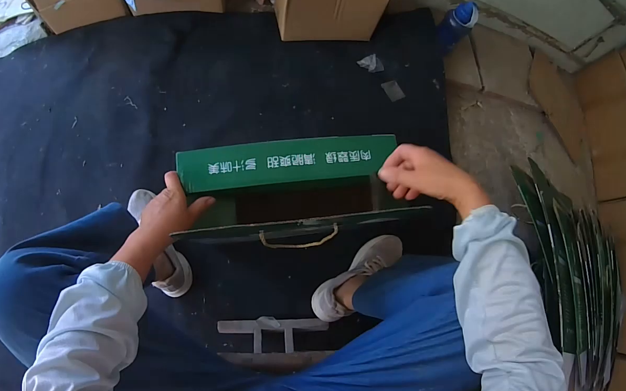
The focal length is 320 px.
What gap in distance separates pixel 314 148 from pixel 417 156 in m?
0.159

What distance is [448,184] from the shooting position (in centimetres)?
36.4

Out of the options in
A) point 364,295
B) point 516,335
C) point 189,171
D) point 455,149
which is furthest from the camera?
point 455,149

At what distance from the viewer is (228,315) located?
2.174 ft

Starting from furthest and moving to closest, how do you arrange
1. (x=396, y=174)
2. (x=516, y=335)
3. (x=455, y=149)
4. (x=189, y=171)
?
(x=455, y=149), (x=189, y=171), (x=396, y=174), (x=516, y=335)

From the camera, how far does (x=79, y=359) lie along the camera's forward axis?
0.197 meters

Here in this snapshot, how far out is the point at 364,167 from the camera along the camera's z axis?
49.6 centimetres

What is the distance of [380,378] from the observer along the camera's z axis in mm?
362

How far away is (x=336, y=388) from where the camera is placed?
1.218ft

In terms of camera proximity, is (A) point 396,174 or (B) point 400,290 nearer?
(A) point 396,174

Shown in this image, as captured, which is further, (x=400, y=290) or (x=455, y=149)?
(x=455, y=149)

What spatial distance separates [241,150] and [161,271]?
0.967 feet

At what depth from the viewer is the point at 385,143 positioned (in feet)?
1.681

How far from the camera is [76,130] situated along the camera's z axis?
0.666 metres

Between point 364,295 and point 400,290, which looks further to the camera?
point 364,295

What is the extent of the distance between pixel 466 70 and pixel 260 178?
2.476 ft

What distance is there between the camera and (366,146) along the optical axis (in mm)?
501

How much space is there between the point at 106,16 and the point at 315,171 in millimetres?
796

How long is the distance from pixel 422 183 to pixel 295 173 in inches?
7.53

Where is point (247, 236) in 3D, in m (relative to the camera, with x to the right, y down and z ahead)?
(-0.100, 0.063, 0.482)

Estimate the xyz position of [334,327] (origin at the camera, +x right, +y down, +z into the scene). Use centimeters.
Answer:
(5.3, 30.1, 69.5)

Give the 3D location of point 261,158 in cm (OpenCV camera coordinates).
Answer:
(-7.7, -5.6, 47.5)

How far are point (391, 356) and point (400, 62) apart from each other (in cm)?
73.2
